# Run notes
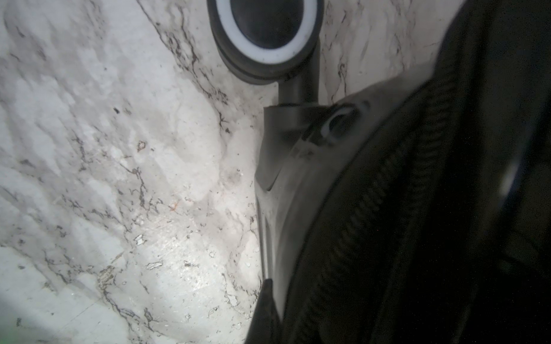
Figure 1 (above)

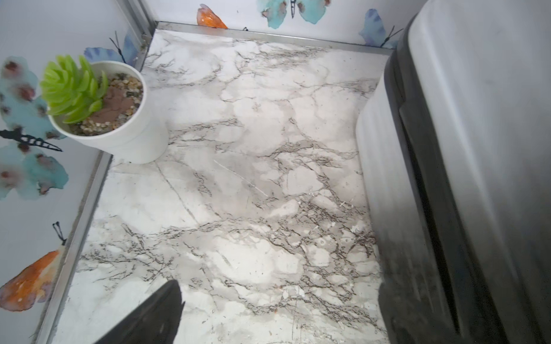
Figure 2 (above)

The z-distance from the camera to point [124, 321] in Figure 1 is 157mm.
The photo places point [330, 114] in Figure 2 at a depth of 321mm.
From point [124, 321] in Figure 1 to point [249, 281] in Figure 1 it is 101mm.
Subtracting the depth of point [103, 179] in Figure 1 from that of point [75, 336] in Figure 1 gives 21mm.
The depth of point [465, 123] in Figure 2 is 125mm.
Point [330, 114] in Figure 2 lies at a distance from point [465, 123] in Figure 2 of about 206mm.
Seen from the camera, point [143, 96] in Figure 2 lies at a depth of 212mm.
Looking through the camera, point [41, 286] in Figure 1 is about 133mm away.
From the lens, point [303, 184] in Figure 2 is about 280mm away.
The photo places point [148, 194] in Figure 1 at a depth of 138mm.
